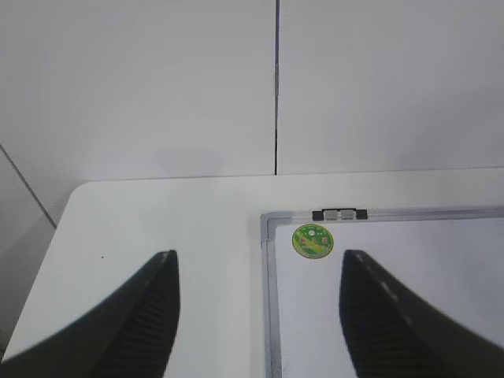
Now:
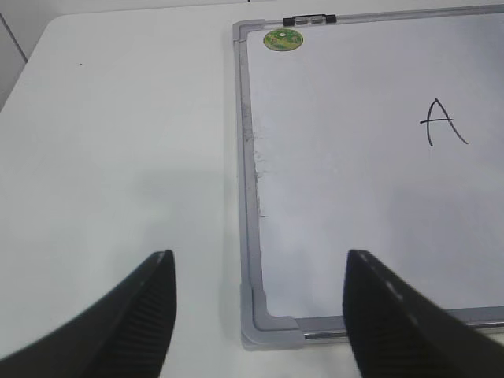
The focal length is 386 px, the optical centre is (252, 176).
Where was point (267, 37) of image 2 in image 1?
[296, 235]
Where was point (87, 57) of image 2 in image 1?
[109, 249]
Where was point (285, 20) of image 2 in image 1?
[314, 213]
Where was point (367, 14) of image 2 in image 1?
[399, 210]
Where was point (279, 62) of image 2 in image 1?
[309, 274]
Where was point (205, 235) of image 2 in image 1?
out of view
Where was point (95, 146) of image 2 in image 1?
out of view
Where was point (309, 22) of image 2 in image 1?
[339, 217]
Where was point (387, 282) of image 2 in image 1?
on the gripper
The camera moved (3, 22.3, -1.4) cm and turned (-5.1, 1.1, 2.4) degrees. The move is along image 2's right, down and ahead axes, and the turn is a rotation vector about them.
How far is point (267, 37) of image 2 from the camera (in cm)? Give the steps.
Match in image 1: (296, 235)
Lens distortion: small
Without the rotation = (296, 235) rotated by (5.1, -1.1, -2.4) degrees = (290, 198)
Shift in y = 198 - 37 = 161 px
Pixels from centre = 198 - 176 = 22 px
Depth = (focal length * move down - pixels from centre * move ahead) / shift = (386 * 22.3 - 22 * (-1.4)) / 161 = (8607.8 - (-30.8)) / 161 = 8638.6 / 161 = 53.7 cm
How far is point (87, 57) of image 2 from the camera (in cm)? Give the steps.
Match in image 1: (109, 249)
Lens distortion: small
Without the rotation = (109, 249) rotated by (5.1, -1.1, -2.4) degrees = (105, 220)
Shift in y = 220 - 57 = 163 px
Pixels from centre = 220 - 176 = 44 px
Depth = (focal length * move down - pixels from centre * move ahead) / shift = (386 * 22.3 - 44 * (-1.4)) / 163 = (8607.8 - (-61.6)) / 163 = 8669.4 / 163 = 53.2 cm
